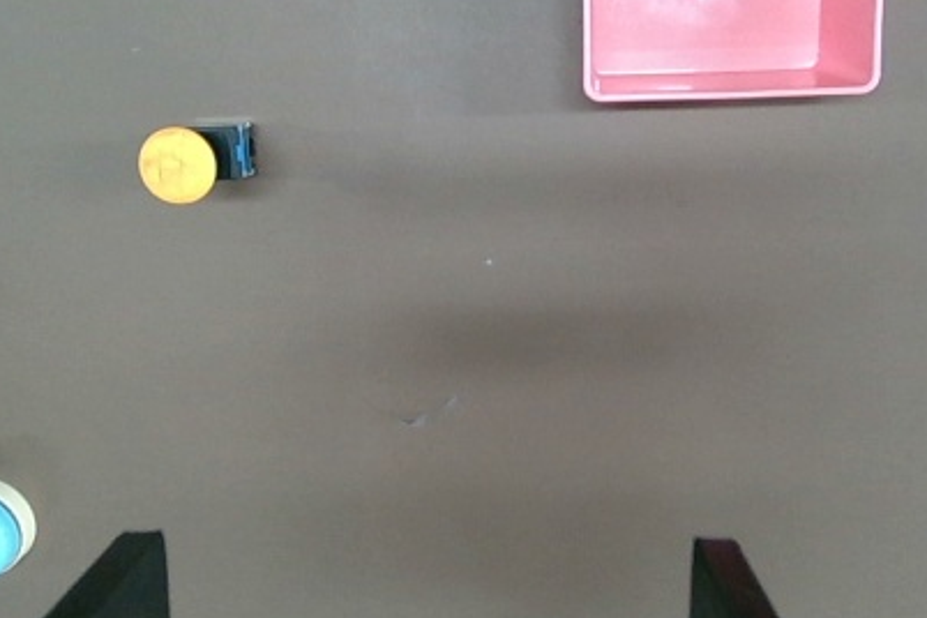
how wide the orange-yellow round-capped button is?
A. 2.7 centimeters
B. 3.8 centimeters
B. 3.8 centimeters
